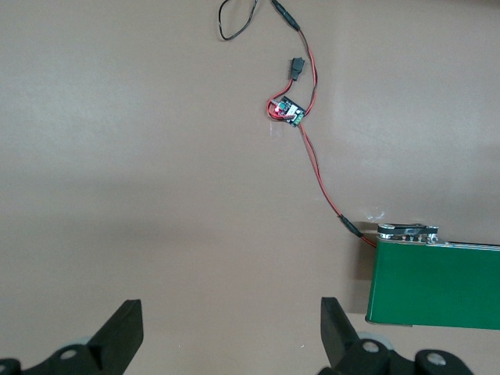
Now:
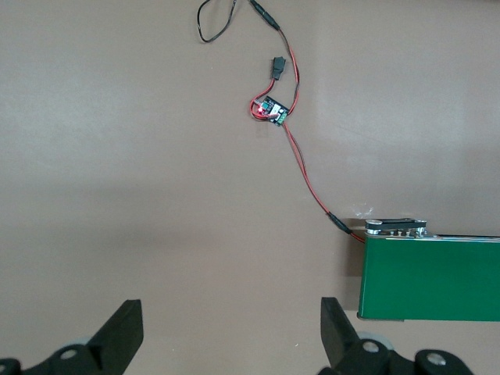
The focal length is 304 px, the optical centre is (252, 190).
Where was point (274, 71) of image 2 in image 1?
[293, 72]
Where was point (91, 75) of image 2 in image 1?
[109, 68]
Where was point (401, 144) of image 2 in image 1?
[415, 150]
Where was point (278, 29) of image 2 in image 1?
[298, 29]
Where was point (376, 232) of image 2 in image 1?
[388, 236]
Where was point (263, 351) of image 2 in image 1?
[269, 351]
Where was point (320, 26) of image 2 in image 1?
[340, 28]
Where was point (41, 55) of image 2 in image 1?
[60, 47]
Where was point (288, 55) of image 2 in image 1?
[307, 56]
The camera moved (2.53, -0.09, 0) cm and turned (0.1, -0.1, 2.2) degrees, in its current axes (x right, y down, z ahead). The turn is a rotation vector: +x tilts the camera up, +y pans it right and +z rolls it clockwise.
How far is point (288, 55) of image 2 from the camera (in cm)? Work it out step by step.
Match in image 1: (307, 56)
Lens distortion: small
Corrected for the turn = (307, 56) rotated by (-0.1, 0.1, -2.2) degrees = (302, 55)
Parallax in x = 302 − 288 = 14 px
Pixels from centre = 302 − 252 = 50 px
Depth = (focal length × move right − pixels from centre × move ahead) ÷ parallax = (304 × 2.53 − 50 × 0) ÷ 14 = (769.12 − 0) ÷ 14 = 769.12 ÷ 14 = 54.9 cm
